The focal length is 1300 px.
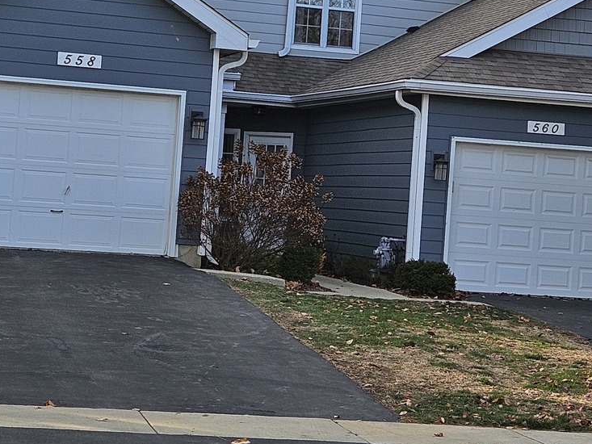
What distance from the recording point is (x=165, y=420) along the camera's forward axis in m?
9.98

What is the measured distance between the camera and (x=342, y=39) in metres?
24.9

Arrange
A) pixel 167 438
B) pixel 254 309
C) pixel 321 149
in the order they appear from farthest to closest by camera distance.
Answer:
pixel 321 149 → pixel 254 309 → pixel 167 438

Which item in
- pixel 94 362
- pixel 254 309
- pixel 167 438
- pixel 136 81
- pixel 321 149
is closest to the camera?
pixel 167 438

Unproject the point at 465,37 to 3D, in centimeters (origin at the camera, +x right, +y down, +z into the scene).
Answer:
(272, -296, 2063)

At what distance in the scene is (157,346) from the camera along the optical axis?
12.6m

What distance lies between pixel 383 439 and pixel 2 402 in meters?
2.94

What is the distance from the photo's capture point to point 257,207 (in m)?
18.3

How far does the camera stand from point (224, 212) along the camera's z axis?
18.2m

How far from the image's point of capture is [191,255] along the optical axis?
1844 cm

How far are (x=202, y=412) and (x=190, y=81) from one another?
9004 millimetres

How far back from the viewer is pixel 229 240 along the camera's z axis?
18.4m

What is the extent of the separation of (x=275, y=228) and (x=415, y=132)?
8.37ft

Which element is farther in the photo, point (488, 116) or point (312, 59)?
point (312, 59)

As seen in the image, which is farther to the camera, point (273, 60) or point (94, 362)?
point (273, 60)

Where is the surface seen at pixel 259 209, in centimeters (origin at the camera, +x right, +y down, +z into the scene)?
(-51, -18, 1829)

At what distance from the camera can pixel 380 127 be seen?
20399 millimetres

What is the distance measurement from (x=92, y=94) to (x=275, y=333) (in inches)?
243

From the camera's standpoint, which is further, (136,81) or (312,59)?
(312,59)

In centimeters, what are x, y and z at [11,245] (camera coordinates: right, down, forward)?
(-397, 32, 1820)

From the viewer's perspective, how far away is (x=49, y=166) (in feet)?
59.9

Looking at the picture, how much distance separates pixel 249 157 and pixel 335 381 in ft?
40.3

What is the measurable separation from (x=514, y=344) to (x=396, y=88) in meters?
5.71
